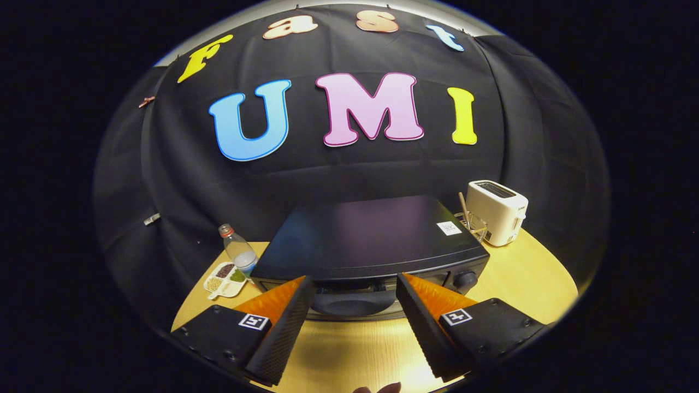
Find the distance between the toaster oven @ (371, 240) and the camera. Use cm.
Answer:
I'd say 25.9 cm.
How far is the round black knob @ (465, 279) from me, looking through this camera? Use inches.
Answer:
Close to 7.1 in.
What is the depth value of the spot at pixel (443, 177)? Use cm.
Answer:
Close to 65.3 cm.
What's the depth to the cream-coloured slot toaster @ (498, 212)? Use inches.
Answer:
About 15.3 in.
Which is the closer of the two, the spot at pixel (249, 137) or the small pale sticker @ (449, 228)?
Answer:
The small pale sticker @ (449, 228) is in front.
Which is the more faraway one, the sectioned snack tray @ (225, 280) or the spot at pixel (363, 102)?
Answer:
The spot at pixel (363, 102) is further.
